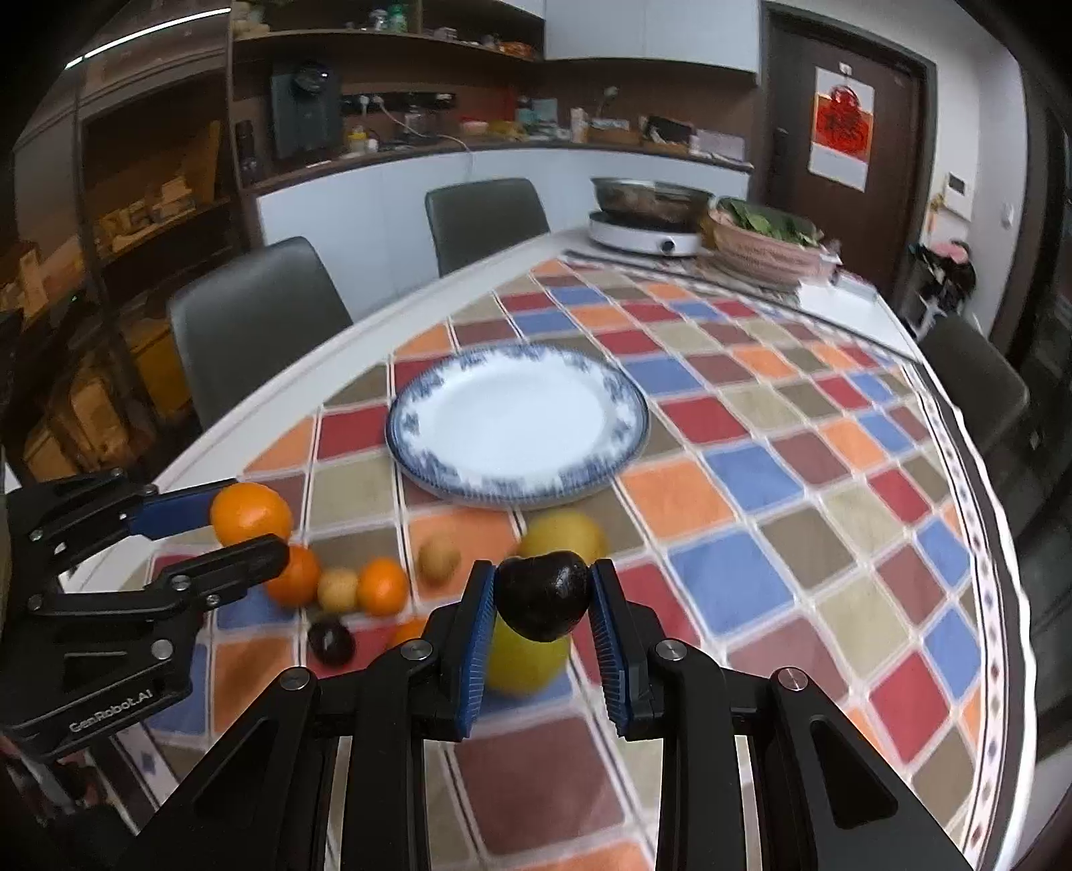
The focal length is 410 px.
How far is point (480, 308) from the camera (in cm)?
53.4
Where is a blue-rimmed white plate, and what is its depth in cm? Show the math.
Position in the image: (508, 425)
Edge pixels: (386, 428), (648, 422)
Size in pixels = sqrt((648 - 386)**2 + (428 - 422)**2) = 262 px
True size ~ 21.5 cm
Depth = focal length * true size / size in pixels = 410 * 21.5 / 262 = 33.6 cm
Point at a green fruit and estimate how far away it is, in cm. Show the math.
Position in the image: (556, 530)
Edge pixels: (527, 530), (605, 540)
Size in pixels = sqrt((605 - 527)**2 + (540 - 530)**2) = 79 px
True size ~ 4.2 cm
Depth = focal length * true size / size in pixels = 410 * 4.2 / 79 = 21.8 cm
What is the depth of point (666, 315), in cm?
52.0
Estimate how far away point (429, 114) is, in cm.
118.7
